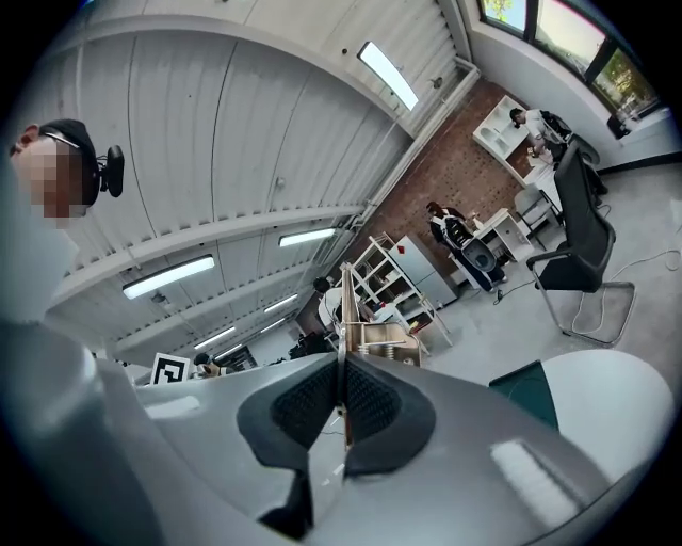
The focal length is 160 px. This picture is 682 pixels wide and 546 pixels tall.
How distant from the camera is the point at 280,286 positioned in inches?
170.58

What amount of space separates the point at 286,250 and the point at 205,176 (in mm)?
2153

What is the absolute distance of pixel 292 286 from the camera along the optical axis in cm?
475.3

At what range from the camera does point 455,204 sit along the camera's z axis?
2.40 meters

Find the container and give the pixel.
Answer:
[525, 391]

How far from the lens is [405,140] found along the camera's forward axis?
242.0cm

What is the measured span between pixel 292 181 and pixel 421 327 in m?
2.43

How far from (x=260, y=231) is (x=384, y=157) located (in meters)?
2.58

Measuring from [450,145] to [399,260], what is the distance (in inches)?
92.01

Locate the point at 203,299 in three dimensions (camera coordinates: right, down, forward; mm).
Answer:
(-2634, 487, 2498)

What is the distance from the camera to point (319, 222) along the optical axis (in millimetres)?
3168

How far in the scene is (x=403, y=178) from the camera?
2.83 meters

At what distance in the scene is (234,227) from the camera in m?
1.71

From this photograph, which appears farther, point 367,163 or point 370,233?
point 370,233

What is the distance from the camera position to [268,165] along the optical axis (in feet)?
4.93

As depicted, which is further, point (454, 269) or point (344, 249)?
point (344, 249)

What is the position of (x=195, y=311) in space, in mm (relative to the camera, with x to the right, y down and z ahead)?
(-2766, 729, 2399)

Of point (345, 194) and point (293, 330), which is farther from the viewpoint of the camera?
point (293, 330)
